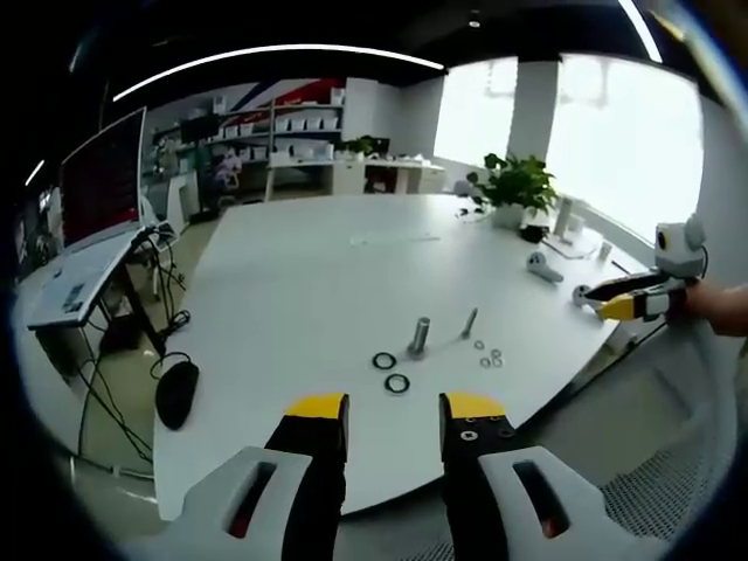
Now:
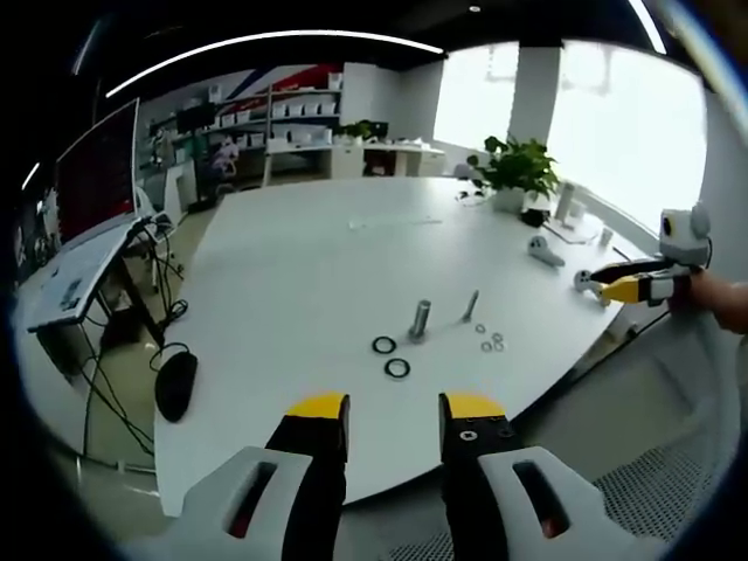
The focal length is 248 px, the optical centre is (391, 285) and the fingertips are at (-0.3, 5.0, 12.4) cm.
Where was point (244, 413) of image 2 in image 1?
[244, 423]
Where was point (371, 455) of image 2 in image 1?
[372, 464]
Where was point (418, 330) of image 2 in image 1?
[418, 346]
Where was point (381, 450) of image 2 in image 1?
[382, 461]
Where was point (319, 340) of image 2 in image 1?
[320, 355]
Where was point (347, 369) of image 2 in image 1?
[347, 382]
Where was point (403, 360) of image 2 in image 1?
[403, 375]
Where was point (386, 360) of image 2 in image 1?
[386, 375]
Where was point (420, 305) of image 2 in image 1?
[419, 322]
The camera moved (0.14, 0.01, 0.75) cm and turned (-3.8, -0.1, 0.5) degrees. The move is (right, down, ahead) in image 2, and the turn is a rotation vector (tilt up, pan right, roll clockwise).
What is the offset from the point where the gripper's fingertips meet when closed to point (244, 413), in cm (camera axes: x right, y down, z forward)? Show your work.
Same point in image 1: (244, 423)
Lens distortion: too large to triangulate
Depth by eye ≈ 24.5 cm
Right of the camera ≈ -18.7 cm
Down from the camera ≈ 16.2 cm
From the fingertips = (right, down, depth) - fingertips = (-18.7, 16.2, 24.5) - (-0.3, 5.0, 12.4) = (-18.4, 11.2, 12.1) cm
Would the fingertips close on that exact spot? no
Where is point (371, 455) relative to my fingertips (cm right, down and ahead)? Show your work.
Same point in image 1: (372, 464)
Lens distortion: too large to triangulate
Depth by eye ≈ 23.1 cm
Right of the camera ≈ -2.3 cm
Down from the camera ≈ 19.0 cm
From the fingertips = (right, down, depth) - fingertips = (-2.3, 19.0, 23.1) - (-0.3, 5.0, 12.4) = (-2.0, 14.0, 10.7) cm
Would the fingertips close on that exact spot? no
